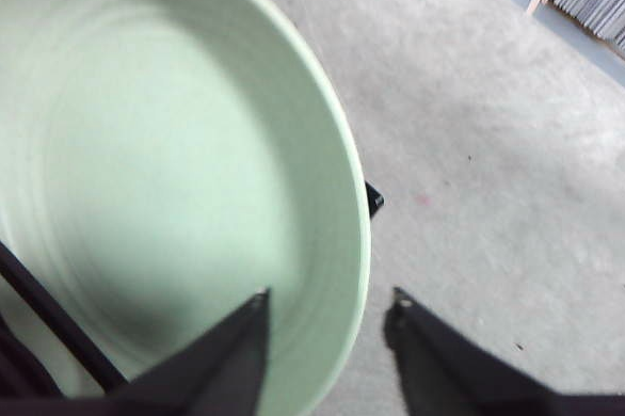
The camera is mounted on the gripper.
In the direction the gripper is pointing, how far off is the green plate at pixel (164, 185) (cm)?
Roughly 8.5 cm ahead of the tips.
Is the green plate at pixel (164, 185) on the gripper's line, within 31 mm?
No
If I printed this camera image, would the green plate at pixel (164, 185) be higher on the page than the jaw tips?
Yes.
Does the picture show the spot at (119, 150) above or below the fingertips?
The spot at (119, 150) appears above the fingertips in the picture.
